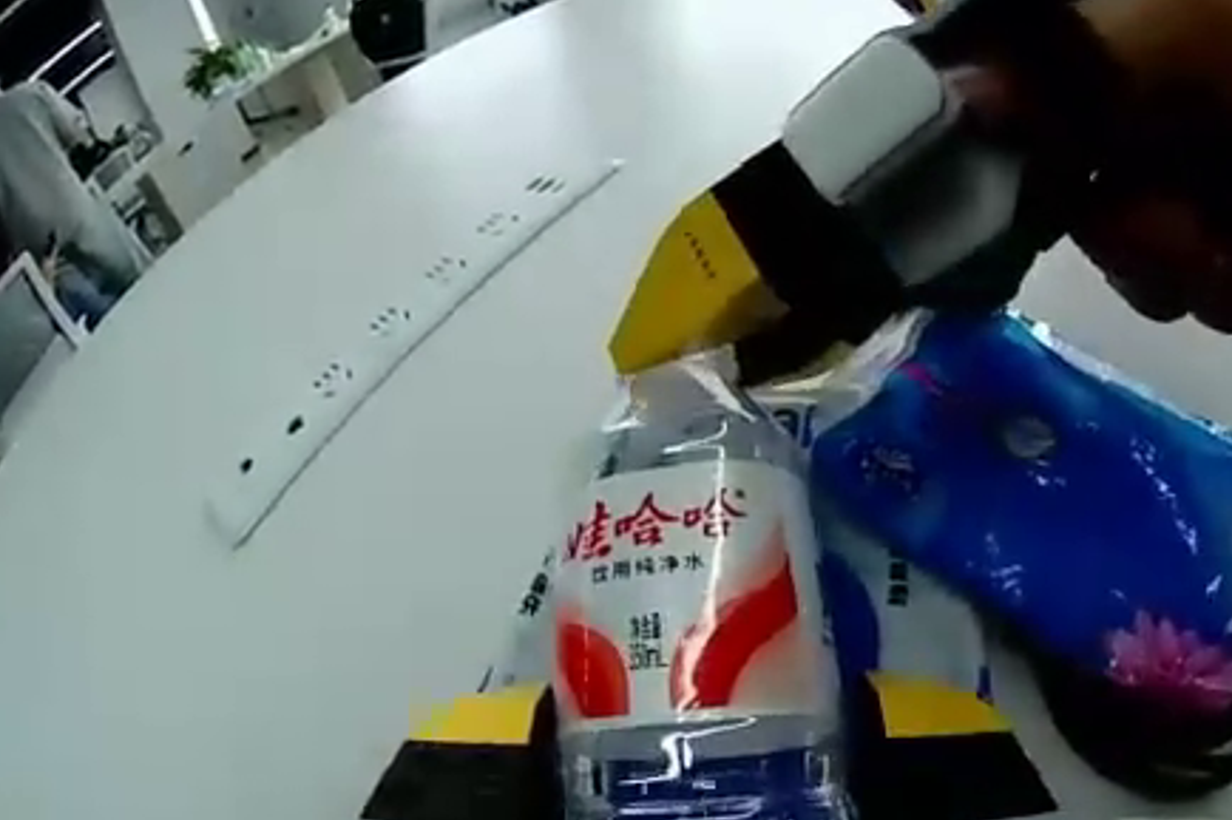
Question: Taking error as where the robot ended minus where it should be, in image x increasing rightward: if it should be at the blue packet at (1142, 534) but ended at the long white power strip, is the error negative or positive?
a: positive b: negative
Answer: b: negative

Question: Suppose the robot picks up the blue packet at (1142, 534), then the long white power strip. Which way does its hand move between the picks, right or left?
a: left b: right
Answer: a: left

